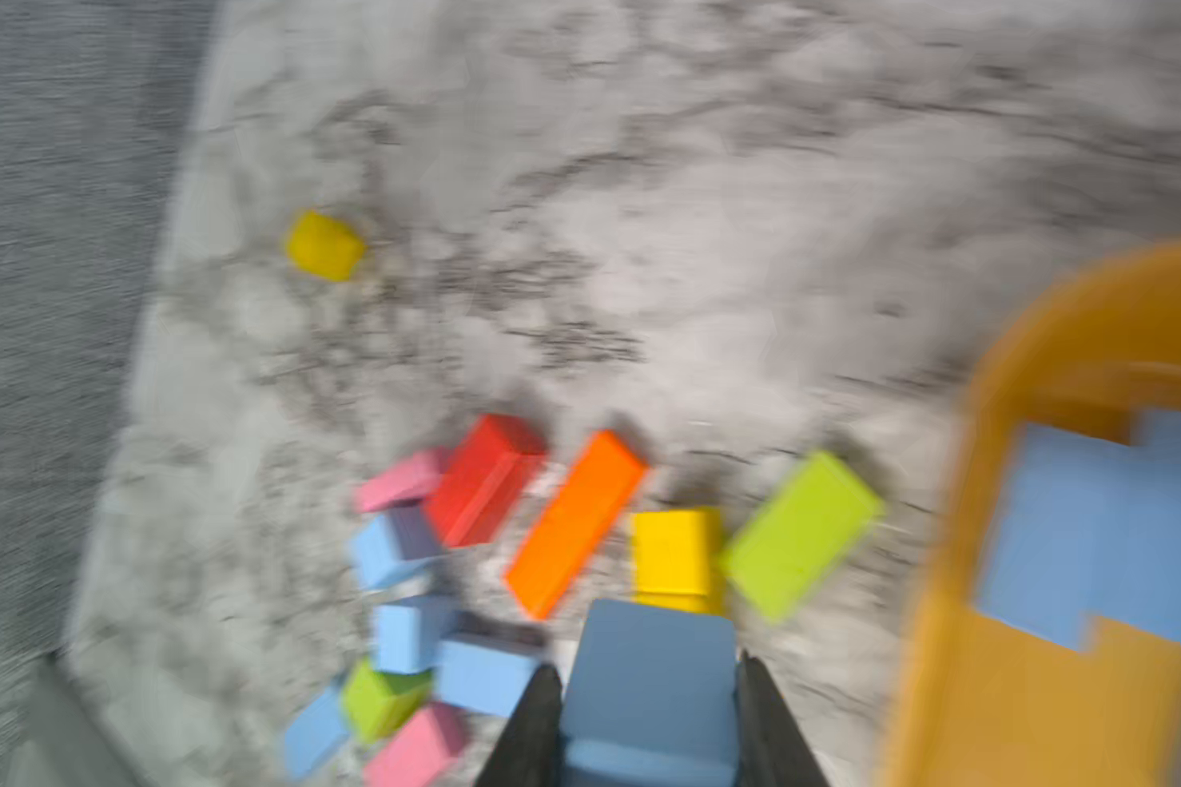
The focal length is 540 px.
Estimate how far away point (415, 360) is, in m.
0.34
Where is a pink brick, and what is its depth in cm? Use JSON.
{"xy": [426, 746], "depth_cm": 27.7}
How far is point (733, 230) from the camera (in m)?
0.25
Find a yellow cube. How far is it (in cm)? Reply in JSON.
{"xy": [325, 247], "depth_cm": 35.9}
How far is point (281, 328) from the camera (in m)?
0.41
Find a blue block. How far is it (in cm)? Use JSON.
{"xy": [1071, 473], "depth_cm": 16.6}
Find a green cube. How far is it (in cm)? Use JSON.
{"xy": [809, 522], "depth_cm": 20.5}
